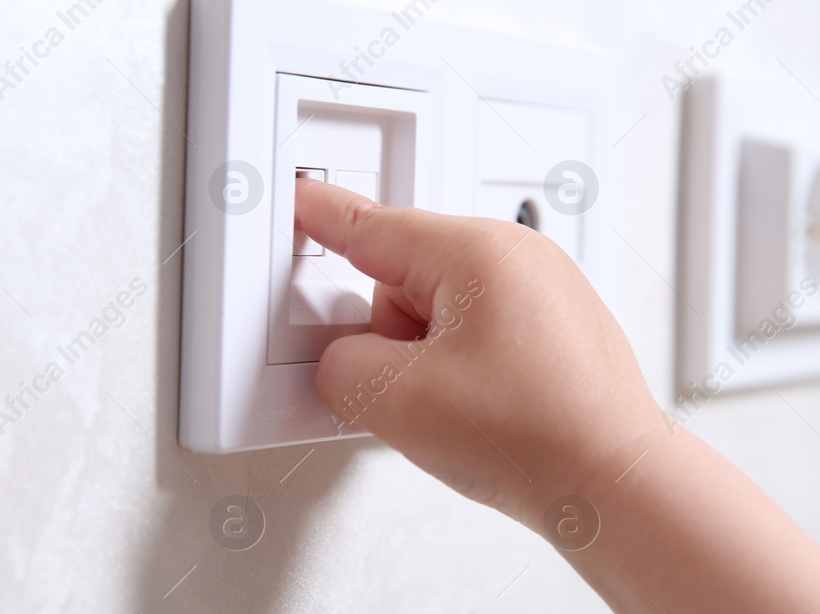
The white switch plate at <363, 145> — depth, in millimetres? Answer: 284 mm
